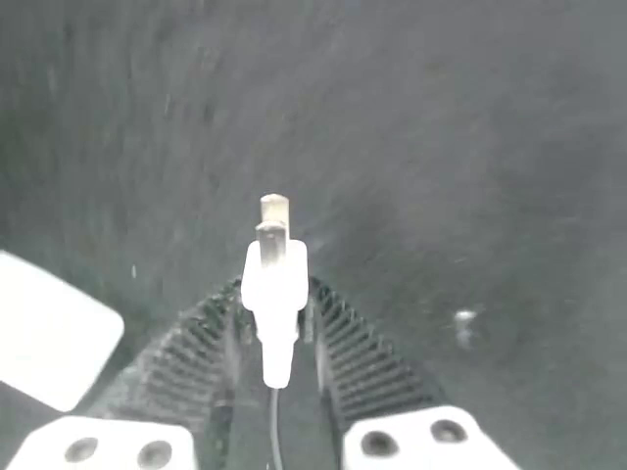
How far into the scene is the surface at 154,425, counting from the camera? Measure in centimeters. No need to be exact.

8 cm.

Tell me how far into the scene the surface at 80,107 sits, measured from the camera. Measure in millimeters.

153 mm.

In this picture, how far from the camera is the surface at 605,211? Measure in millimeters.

184 mm.

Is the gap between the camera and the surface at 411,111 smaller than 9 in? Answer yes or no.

Yes.

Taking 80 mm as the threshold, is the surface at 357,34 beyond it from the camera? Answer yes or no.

Yes.

